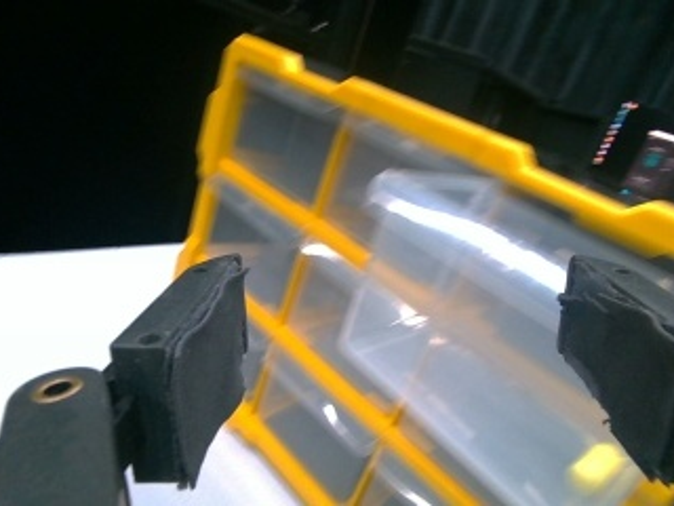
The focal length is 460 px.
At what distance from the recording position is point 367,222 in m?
0.308

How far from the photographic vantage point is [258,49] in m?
0.350

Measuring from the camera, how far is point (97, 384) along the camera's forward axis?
2.49 inches

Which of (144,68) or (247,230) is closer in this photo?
(247,230)

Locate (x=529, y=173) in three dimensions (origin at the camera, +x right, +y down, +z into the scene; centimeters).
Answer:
(9.7, -4.0, 22.4)

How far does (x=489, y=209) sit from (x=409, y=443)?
166mm

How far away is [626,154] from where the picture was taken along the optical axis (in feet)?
4.607

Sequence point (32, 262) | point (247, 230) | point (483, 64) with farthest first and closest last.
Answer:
point (483, 64) > point (32, 262) > point (247, 230)

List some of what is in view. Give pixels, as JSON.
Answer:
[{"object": "cabinet", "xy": [466, 317]}]

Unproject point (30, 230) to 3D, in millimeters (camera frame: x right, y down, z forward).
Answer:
(-704, -51, 1091)

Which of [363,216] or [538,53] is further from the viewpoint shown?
[538,53]

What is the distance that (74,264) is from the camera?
0.563 meters

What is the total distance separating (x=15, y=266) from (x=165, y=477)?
22.11 inches

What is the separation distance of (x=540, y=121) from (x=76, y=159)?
61.03 inches

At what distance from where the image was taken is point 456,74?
1.444m

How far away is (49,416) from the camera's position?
0.057 m

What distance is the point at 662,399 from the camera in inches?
2.69

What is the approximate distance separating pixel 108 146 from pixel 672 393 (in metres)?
1.247
